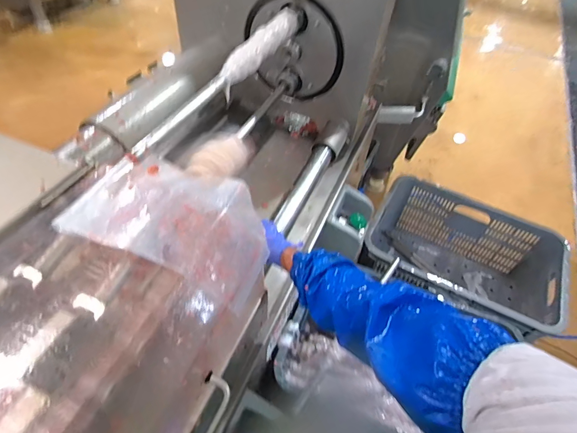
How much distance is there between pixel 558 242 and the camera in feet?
3.03

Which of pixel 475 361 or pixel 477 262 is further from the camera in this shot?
pixel 477 262

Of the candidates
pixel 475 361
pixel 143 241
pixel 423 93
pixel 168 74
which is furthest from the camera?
pixel 423 93

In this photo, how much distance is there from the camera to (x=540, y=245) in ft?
3.20

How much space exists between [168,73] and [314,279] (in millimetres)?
534

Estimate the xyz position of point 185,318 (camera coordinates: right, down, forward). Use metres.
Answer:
(-0.115, 0.114, 0.401)

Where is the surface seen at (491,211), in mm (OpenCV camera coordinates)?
(574, -14, 1017)

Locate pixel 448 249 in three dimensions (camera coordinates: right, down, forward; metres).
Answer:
(0.516, 0.105, 1.156)

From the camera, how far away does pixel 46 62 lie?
7.468 feet

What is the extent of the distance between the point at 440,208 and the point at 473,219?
0.10 metres

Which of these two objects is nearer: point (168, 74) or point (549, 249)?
point (168, 74)

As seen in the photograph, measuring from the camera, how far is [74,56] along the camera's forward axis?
2300 millimetres

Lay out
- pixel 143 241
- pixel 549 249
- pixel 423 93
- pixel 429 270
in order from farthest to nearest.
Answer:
pixel 423 93, pixel 429 270, pixel 549 249, pixel 143 241

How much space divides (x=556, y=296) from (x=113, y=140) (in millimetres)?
1004

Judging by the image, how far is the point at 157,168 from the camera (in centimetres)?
51.5

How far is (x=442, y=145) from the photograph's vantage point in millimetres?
1988

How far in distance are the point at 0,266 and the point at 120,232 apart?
133 millimetres

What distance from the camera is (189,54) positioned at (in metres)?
0.76

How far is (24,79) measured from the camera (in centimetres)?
226.9

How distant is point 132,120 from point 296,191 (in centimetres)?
33.5

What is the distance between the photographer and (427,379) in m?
0.32

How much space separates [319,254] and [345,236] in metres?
0.33

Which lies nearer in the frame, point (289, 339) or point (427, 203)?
point (289, 339)
